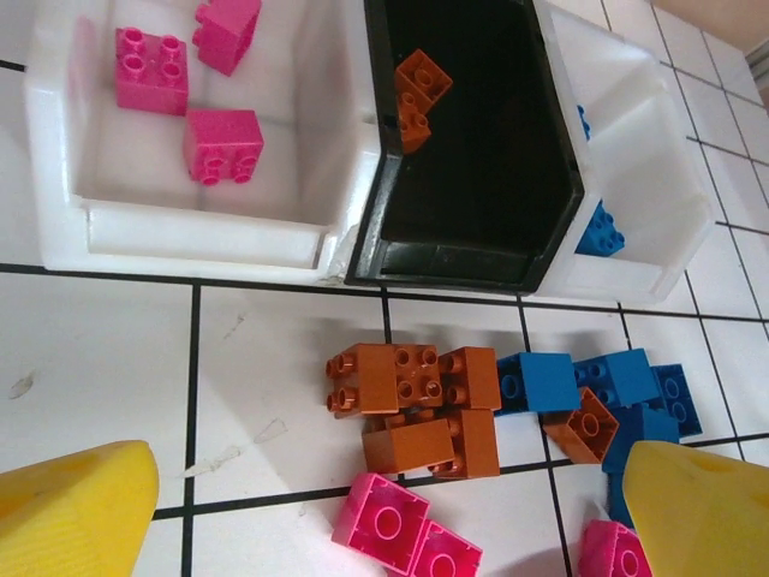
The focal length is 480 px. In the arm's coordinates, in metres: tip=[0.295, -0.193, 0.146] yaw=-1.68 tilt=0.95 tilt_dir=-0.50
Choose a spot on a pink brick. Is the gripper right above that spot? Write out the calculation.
Pink brick: pixel (222, 144)
Going straight down, the gripper lands at: (239, 477)
Error right in the picture ≈ -0.032 m
Error up in the picture ≈ 0.141 m
Picture right, in the arm's axes = (cos(yaw), sin(yaw)) = (cos(-1.68), sin(-1.68)) = (-0.109, -0.994)
Picture up, in the arm's axes = (-sin(yaw), cos(yaw)) = (0.994, -0.109)
Move = error right × picture right + error up × picture up = -0.032 × (-0.109, -0.994) + 0.141 × (0.994, -0.109) = (0.144, 0.016) m
Target = tip + move = (0.295, -0.193) + (0.144, 0.016) = (0.439, -0.177) m
Length of the move = √(0.144² + 0.016²) = 0.145 m
Lined up (within 0.02 m)? 0.145 ≥ 0.02, so no
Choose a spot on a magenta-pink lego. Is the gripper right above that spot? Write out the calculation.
Magenta-pink lego: pixel (150, 63)
Going straight down, the gripper lands at: (239, 477)
Error right in the picture ≈ -0.069 m
Error up in the picture ≈ 0.186 m
Picture right, in the arm's axes = (cos(yaw), sin(yaw)) = (cos(-1.68), sin(-1.68)) = (-0.109, -0.994)
Picture up, in the arm's axes = (-sin(yaw), cos(yaw)) = (0.994, -0.109)
Move = error right × picture right + error up × picture up = -0.069 × (-0.109, -0.994) + 0.186 × (0.994, -0.109) = (0.192, 0.048) m
Target = tip + move = (0.295, -0.193) + (0.192, 0.048) = (0.487, -0.145) m
Length of the move = √(0.192² + 0.048²) = 0.198 m
Lined up (within 0.02 m)? 0.198 ≥ 0.02, so no
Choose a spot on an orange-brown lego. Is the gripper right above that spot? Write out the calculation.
Orange-brown lego: pixel (583, 433)
Going straight down, the gripper lands at: (239, 477)
Error right in the picture ≈ 0.187 m
Error up in the picture ≈ 0.025 m
Picture right, in the arm's axes = (cos(yaw), sin(yaw)) = (cos(-1.68), sin(-1.68)) = (-0.109, -0.994)
Picture up, in the arm's axes = (-sin(yaw), cos(yaw)) = (0.994, -0.109)
Move = error right × picture right + error up × picture up = 0.187 × (-0.109, -0.994) + 0.025 × (0.994, -0.109) = (0.004, -0.189) m
Target = tip + move = (0.295, -0.193) + (0.004, -0.189) = (0.299, -0.382) m
Length of the move = √(0.004² + (-0.189)²) = 0.189 m
Lined up (within 0.02 m)? 0.189 ≥ 0.02, so no
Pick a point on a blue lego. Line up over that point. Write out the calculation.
Blue lego: pixel (537, 384)
Going straight down, the gripper lands at: (239, 477)
Error right in the picture ≈ 0.146 m
Error up in the picture ≈ 0.048 m
Picture right, in the arm's axes = (cos(yaw), sin(yaw)) = (cos(-1.68), sin(-1.68)) = (-0.109, -0.994)
Picture up, in the arm's axes = (-sin(yaw), cos(yaw)) = (0.994, -0.109)
Move = error right × picture right + error up × picture up = 0.146 × (-0.109, -0.994) + 0.048 × (0.994, -0.109) = (0.032, -0.150) m
Target = tip + move = (0.295, -0.193) + (0.032, -0.150) = (0.327, -0.343) m
Length of the move = √(0.032² + (-0.150)²) = 0.153 m
Lined up before the move (within 0.02 m)? 0.153 ≥ 0.02, so no
